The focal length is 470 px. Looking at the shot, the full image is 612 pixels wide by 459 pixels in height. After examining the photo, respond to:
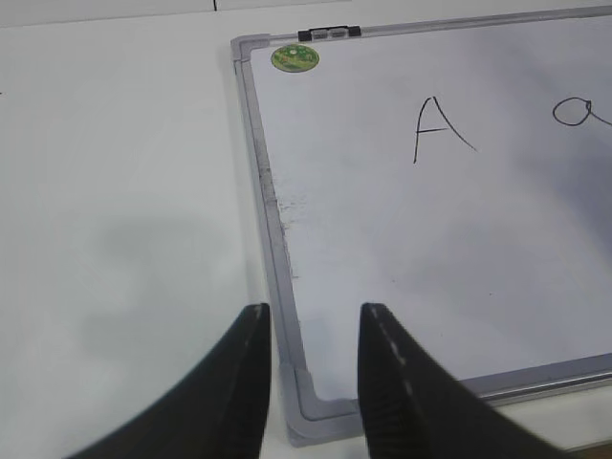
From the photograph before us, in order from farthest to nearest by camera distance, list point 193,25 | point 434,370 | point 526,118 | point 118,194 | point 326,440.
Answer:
point 193,25 → point 526,118 → point 118,194 → point 326,440 → point 434,370

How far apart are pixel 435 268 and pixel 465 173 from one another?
110 mm

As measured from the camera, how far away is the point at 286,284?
35.1cm

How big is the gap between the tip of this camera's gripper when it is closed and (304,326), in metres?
0.215

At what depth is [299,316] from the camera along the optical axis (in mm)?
335

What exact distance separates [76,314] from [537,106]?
0.465m

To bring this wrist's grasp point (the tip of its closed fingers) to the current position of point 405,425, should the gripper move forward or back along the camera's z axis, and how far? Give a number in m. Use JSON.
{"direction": "back", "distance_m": 0.047}

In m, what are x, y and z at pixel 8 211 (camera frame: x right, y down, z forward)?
(-0.247, -0.002, 0.394)

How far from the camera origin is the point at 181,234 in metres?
0.382

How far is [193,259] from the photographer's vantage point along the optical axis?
368 millimetres

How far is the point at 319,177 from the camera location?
16.56 inches

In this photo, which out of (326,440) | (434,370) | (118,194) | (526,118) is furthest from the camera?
(526,118)

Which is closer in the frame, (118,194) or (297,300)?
(297,300)

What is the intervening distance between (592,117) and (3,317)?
54.8 cm

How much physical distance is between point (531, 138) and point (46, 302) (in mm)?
442

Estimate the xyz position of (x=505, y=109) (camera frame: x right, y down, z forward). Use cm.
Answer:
(20.3, -10.6, 48.3)

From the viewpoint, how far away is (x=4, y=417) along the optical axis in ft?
0.960

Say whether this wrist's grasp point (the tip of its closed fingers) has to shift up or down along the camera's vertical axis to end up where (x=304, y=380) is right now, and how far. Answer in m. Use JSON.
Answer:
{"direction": "down", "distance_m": 0.072}

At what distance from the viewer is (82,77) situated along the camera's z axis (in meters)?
0.510

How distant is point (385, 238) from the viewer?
14.91 inches

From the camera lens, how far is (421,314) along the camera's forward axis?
0.337m

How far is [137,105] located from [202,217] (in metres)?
0.167

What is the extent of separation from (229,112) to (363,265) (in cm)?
22.0

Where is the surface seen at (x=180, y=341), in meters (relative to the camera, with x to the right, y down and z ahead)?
(-0.087, 0.088, 0.325)

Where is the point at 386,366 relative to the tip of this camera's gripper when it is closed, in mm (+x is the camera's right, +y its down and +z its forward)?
(12, -7, -32)

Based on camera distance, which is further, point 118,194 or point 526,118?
point 526,118

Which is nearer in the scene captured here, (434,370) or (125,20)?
(434,370)
